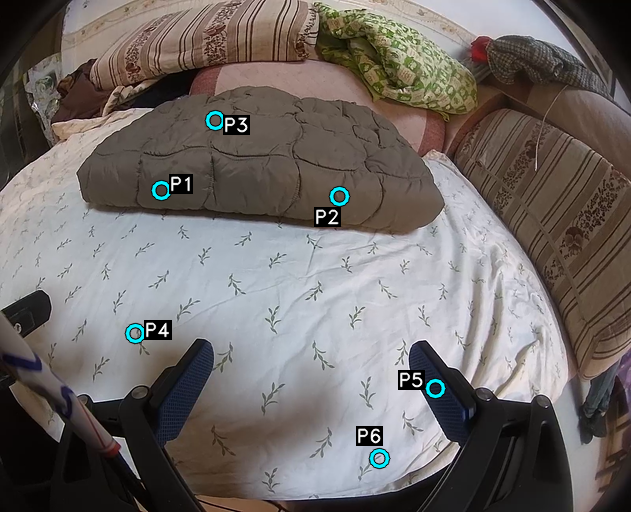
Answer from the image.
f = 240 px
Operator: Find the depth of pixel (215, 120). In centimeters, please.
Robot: 25.6cm.
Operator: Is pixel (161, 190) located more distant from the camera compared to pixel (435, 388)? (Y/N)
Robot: Y.
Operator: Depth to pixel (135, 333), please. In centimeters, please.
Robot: 17.5cm.
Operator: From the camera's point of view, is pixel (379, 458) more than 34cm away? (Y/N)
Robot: N.
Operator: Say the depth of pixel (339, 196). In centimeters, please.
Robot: 27.2cm.
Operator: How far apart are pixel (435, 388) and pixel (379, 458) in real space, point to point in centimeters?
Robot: 13.5cm.
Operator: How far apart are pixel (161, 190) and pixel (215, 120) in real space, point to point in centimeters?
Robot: 11.5cm.
